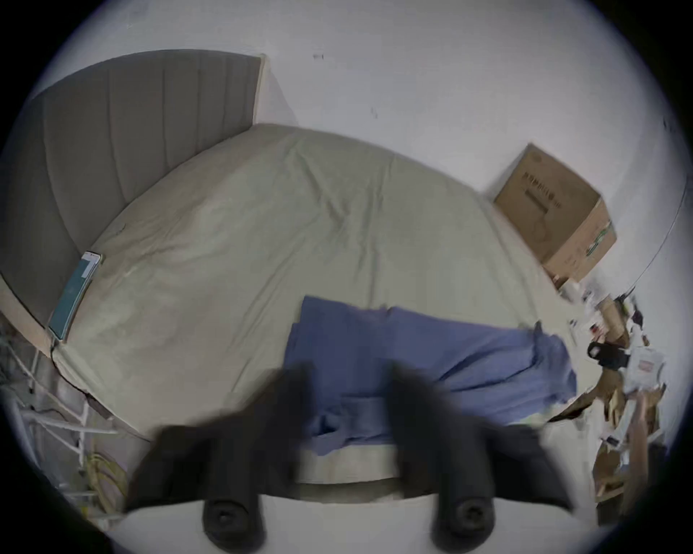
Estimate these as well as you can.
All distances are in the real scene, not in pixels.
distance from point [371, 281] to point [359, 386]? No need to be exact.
Approximately 16 cm.
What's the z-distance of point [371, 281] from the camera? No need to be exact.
Approximately 31 cm.
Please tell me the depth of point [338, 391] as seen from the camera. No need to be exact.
Approximately 19 cm.
